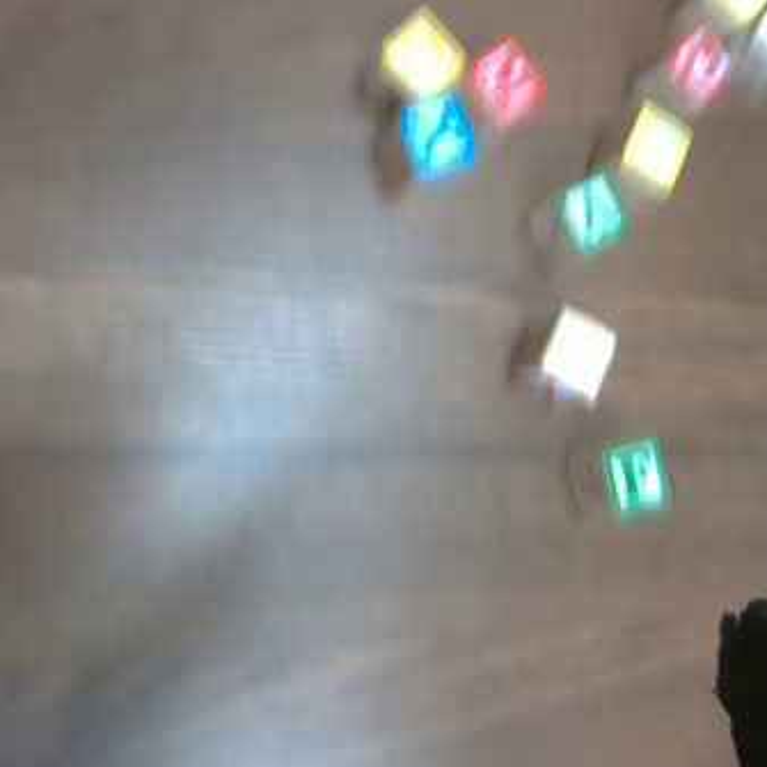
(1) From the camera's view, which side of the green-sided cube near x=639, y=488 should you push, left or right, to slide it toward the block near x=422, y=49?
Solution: right
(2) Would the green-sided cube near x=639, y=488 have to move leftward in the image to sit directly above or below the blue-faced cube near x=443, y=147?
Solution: yes
